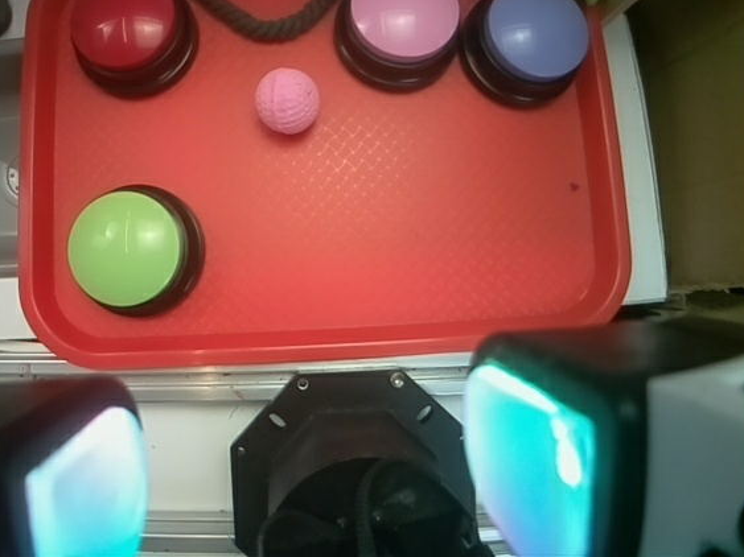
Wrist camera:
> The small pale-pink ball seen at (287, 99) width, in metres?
0.041 m
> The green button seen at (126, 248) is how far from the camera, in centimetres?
26.0 cm
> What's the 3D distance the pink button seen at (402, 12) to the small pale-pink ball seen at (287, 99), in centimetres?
9.1 cm
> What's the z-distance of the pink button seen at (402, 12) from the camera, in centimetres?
26.8 cm
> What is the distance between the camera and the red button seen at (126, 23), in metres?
0.269 m
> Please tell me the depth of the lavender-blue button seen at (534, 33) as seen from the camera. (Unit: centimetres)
26.8 cm
